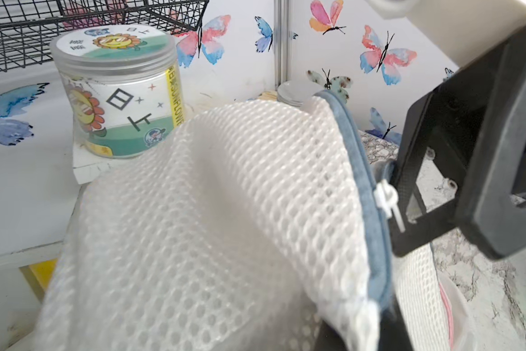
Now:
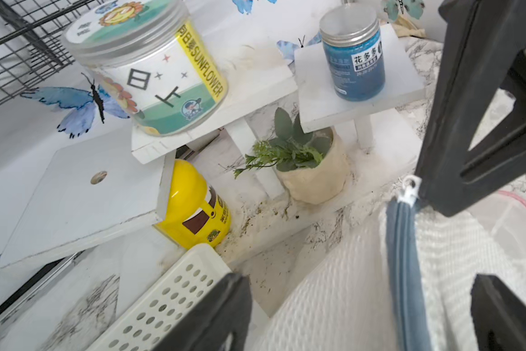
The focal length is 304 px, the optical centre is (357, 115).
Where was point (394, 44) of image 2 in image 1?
hidden
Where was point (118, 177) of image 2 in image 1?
[11, 203]
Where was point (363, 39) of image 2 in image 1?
hidden
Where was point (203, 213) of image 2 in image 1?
hidden
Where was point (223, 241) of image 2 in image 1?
hidden
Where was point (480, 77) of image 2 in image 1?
moved
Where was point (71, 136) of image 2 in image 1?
out of view
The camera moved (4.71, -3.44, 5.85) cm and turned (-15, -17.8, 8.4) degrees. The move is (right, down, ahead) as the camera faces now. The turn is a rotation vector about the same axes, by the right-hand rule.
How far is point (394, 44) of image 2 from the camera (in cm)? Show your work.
Match in image 1: hidden, so can't triangulate
Depth ≈ 42.1 cm
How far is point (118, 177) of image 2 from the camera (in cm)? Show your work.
Match in image 1: (11, 203)
Lens distortion: small, but non-square pixels can throw off triangulation
Depth ≈ 33.5 cm
